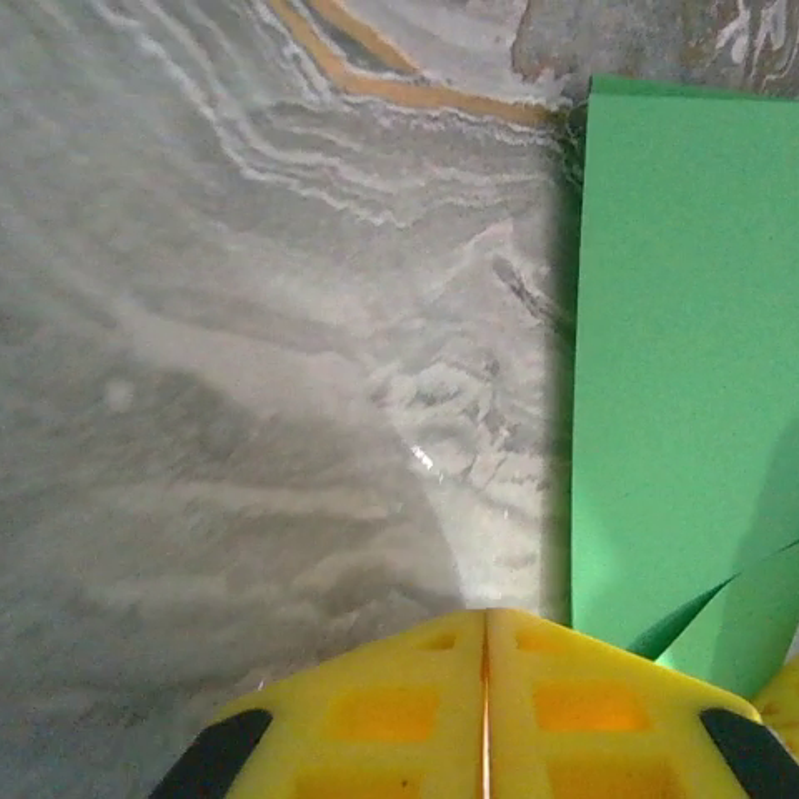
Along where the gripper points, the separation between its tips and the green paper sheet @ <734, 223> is 0.04m.
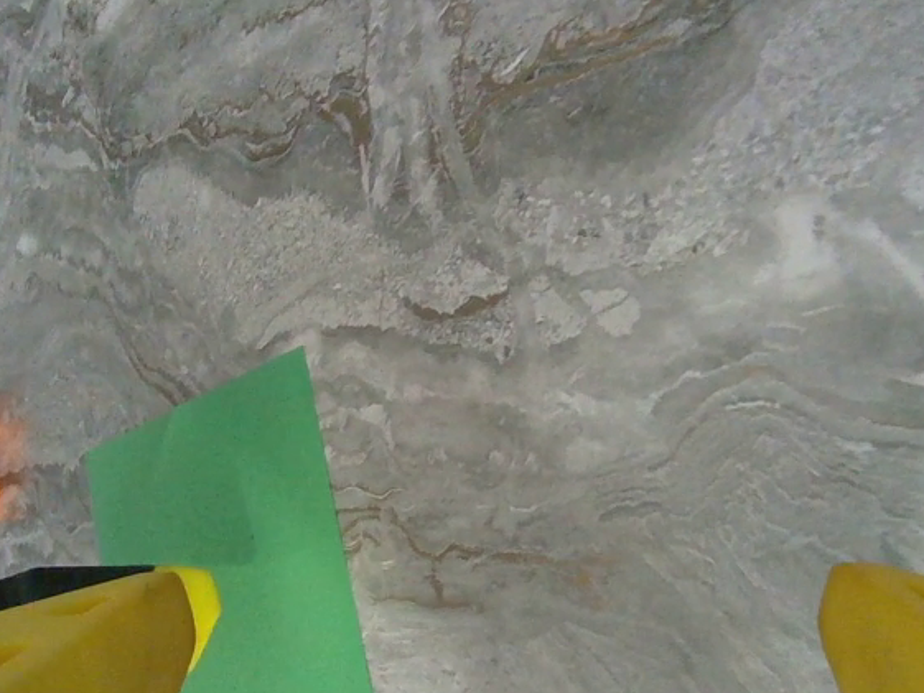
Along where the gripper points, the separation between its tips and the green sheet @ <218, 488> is 0.15m.
